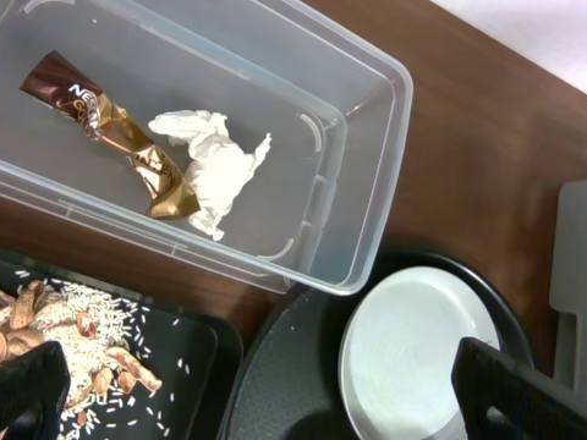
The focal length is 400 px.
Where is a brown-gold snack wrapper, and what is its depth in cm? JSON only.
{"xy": [58, 84], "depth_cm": 27.5}
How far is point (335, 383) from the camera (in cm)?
36.2
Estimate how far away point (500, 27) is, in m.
0.49
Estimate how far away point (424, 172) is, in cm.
43.6
